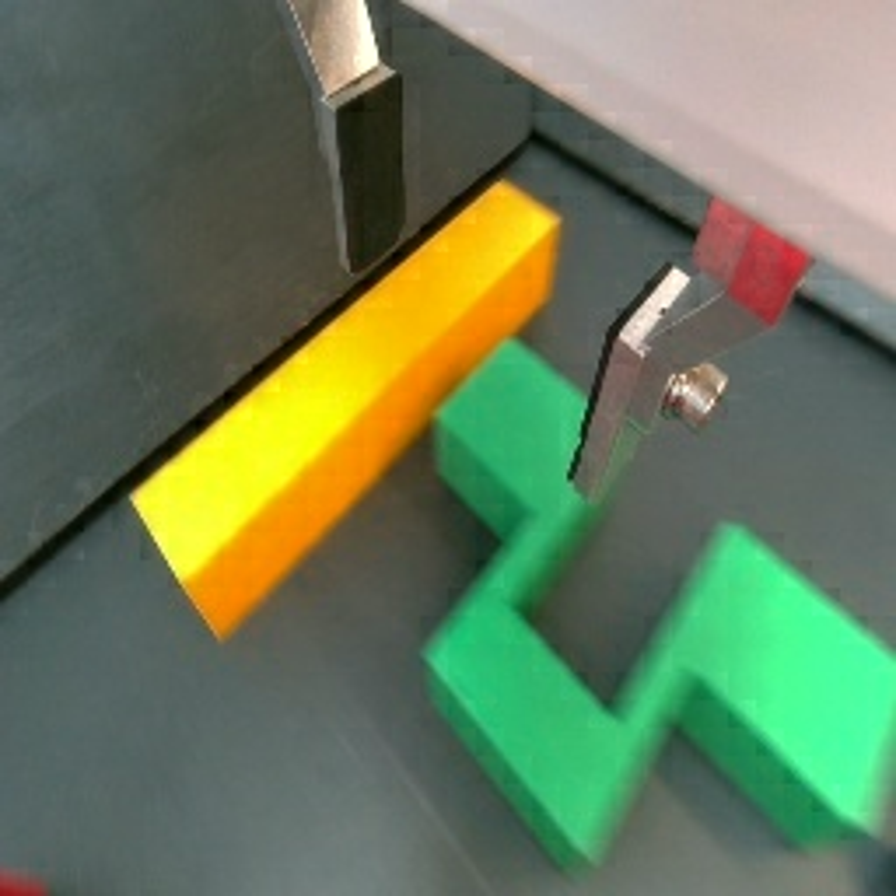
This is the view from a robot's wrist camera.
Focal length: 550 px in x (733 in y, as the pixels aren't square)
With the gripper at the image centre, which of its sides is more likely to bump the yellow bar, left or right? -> left
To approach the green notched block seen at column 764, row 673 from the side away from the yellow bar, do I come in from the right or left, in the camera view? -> right
